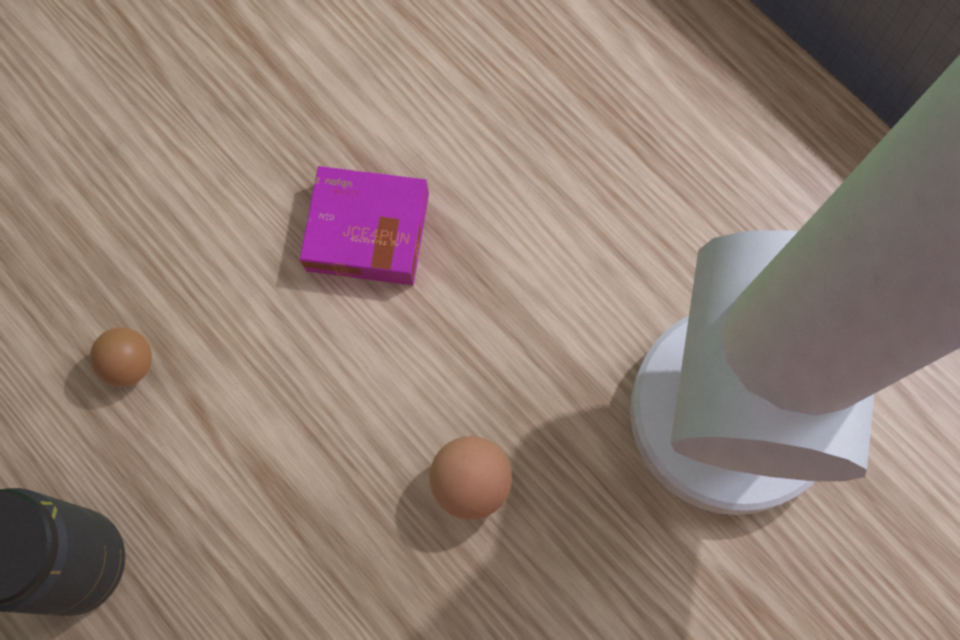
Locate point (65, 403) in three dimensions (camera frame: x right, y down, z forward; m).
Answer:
(-0.302, 0.061, 0.859)

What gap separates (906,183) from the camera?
0.396 metres

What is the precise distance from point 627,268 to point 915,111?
1.553 feet

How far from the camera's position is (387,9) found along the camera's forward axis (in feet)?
3.071

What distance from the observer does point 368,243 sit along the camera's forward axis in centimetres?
85.2

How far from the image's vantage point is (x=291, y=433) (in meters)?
0.847

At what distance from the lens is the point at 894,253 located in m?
0.420

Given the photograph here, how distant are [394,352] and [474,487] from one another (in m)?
0.134

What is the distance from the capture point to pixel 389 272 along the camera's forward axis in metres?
0.849

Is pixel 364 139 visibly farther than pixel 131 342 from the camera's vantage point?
Yes

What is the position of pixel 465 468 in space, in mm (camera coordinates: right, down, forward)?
(-10, 98, 779)

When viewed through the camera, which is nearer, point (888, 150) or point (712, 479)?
point (888, 150)

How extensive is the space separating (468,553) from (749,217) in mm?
323

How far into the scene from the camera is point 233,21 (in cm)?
93.8

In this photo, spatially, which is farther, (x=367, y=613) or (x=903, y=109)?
(x=903, y=109)

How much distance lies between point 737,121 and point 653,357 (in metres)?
0.211

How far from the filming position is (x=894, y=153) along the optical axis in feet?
1.331

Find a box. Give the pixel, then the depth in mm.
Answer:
(365, 225), 856 mm
